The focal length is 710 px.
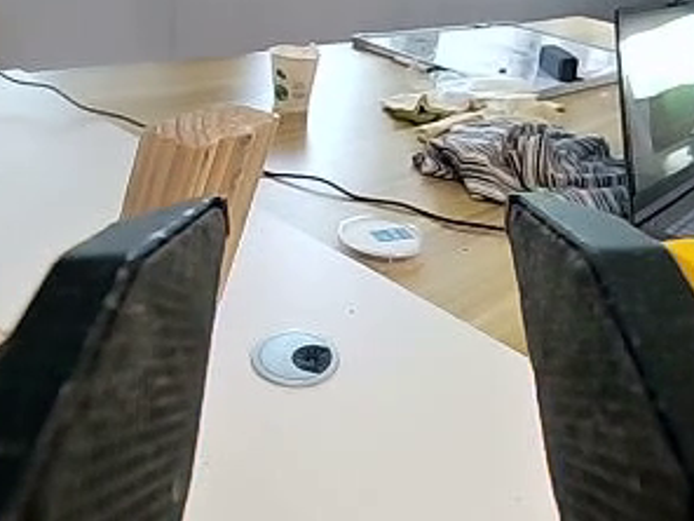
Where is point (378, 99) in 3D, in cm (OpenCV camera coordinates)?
(5.4, -27.2, 117.4)

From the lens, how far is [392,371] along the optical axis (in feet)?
1.640

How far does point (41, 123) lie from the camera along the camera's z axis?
33.28 inches

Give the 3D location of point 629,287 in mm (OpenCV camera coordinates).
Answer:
(27, 2, 69)

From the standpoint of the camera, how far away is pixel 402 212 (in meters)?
0.765

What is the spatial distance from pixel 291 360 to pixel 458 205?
36.2 centimetres

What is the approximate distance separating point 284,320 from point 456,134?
463mm

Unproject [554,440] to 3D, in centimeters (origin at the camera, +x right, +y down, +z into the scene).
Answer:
(2.4, 2.0, 8.4)

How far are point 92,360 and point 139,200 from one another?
0.124m

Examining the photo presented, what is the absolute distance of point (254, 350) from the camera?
0.505 m

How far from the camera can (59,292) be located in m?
0.071

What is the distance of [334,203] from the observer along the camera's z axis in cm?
76.3

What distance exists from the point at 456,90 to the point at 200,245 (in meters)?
1.142

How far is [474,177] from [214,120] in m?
0.680

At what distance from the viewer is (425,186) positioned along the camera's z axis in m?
0.837

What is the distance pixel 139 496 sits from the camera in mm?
75

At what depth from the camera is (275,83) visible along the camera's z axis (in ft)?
3.414

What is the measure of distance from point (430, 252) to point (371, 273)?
0.325 feet
